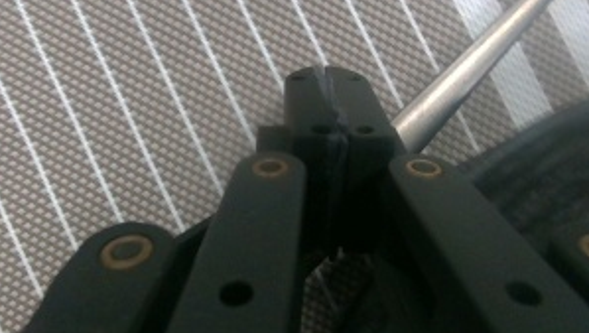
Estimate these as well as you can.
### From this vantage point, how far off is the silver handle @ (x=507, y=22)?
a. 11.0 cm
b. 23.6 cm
a

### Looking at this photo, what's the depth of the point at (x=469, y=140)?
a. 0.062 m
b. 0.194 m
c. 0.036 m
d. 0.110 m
d

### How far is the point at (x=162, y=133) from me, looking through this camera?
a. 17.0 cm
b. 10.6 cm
b

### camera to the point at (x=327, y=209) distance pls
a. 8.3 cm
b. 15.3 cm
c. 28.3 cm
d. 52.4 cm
a

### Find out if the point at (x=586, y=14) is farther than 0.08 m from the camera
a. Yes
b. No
a

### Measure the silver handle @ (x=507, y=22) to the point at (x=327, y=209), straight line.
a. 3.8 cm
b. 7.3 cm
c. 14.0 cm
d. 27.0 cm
b

